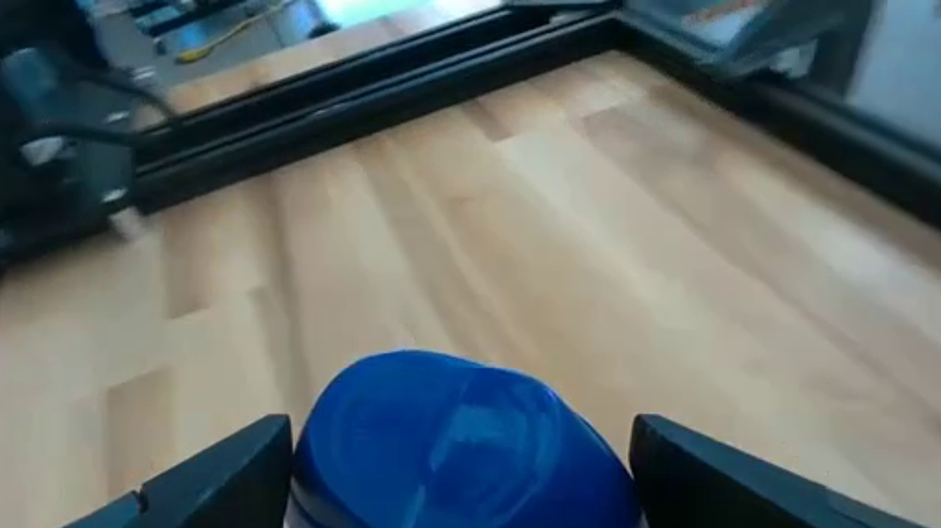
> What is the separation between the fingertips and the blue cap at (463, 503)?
2.0 cm.
